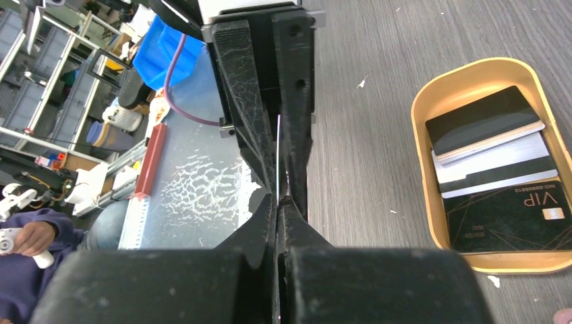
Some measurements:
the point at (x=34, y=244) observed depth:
860 mm
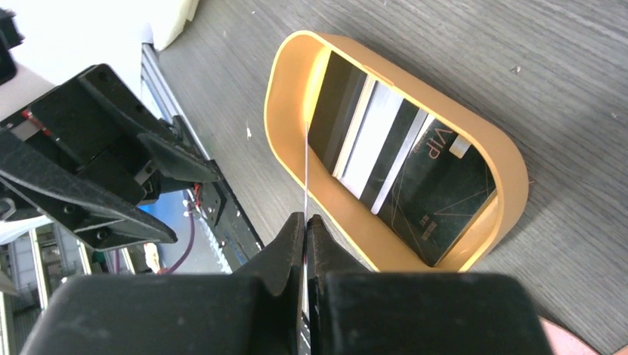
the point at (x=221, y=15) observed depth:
384 mm
